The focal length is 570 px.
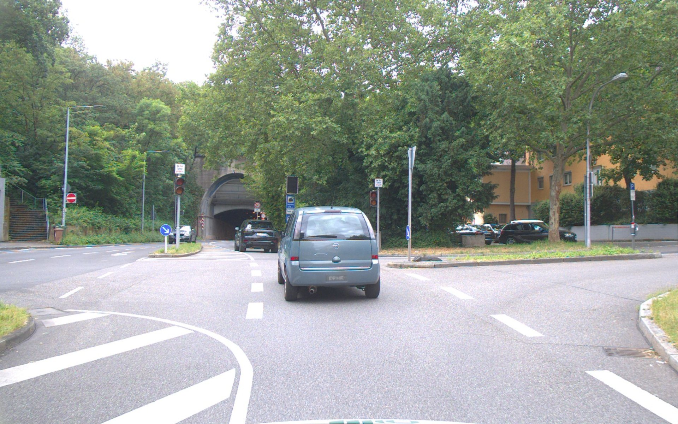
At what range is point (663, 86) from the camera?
29341 millimetres

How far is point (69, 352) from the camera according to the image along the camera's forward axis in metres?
6.31

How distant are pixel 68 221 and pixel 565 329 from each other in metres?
36.6

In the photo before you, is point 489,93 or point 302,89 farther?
point 302,89

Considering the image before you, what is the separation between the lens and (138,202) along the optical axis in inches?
2378

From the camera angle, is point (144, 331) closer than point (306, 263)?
Yes

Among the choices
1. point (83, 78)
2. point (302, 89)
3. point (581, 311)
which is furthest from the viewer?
point (83, 78)

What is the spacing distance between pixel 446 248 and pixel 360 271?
66.9 feet

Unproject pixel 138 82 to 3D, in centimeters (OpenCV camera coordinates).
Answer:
(-2375, -1382, 6561)

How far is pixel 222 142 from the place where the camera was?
143 ft

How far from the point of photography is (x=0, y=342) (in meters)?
6.30

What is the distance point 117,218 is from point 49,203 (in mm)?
7177

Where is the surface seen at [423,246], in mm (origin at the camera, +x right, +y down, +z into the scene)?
(4152, 1919, 30104)

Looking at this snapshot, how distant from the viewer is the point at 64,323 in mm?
8010

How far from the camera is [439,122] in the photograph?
2750cm

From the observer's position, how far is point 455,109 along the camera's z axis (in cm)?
2852

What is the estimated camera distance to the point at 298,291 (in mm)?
9225

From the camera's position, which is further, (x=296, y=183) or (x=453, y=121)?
(x=296, y=183)

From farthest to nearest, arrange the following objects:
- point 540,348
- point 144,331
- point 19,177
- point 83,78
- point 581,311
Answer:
point 83,78, point 19,177, point 581,311, point 144,331, point 540,348

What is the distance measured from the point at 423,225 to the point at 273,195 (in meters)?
19.3

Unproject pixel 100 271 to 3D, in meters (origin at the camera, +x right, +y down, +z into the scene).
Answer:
(-6.61, 1.63, 15.41)

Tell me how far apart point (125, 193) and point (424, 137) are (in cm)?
3265

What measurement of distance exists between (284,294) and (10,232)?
3284cm
